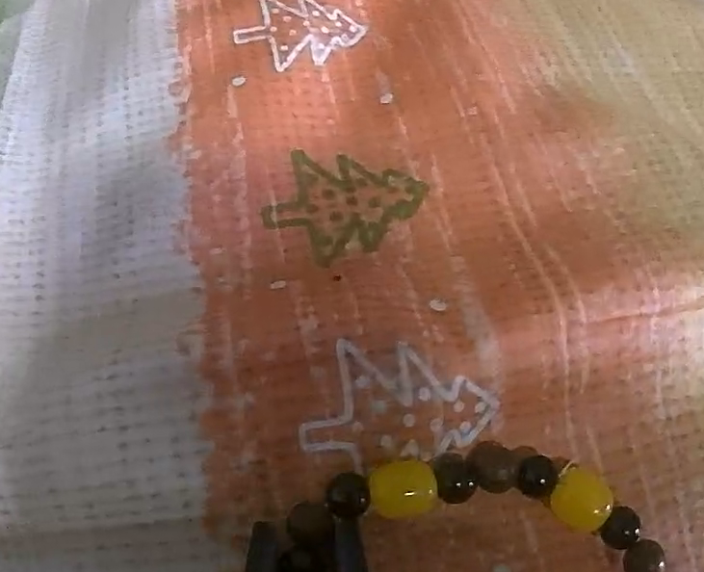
### Estimate how far from the lens pixel (437,308) is. [millimetres]
127 mm

### Farther one, pixel (87,542) or pixel (443,249)?
pixel (443,249)

### Guess how far pixel (91,38) is from the lens. [millimetres]
184 mm

### Let me know whether pixel (479,264) is farther from the camera than 78 mm.
yes

